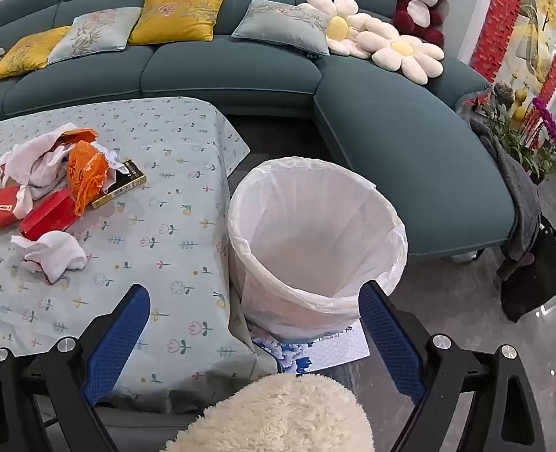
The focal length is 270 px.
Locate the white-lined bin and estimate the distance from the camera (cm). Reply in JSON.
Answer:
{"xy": [316, 242], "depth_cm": 52.5}

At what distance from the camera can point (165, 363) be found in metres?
0.23

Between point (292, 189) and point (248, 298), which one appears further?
point (292, 189)

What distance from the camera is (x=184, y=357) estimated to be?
23.6cm

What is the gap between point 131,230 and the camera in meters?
0.31

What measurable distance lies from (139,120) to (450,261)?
1198 mm

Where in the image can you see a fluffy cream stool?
(267, 435)

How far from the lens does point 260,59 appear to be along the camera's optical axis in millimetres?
900

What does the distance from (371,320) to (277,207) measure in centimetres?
37.2

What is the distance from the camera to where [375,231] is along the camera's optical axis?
0.42 metres

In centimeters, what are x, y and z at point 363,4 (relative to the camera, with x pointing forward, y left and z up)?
(119.2, -55.9, 133.5)

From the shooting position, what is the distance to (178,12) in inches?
34.58

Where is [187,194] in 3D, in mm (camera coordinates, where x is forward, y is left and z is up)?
(367, 127, 44)

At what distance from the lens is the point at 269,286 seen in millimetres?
279

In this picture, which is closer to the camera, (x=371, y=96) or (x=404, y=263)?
(x=404, y=263)

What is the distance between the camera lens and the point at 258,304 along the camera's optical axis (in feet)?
1.09

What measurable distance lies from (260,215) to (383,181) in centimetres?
34.4

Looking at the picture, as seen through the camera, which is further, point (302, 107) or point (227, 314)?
point (302, 107)

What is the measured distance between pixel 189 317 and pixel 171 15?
1.25m
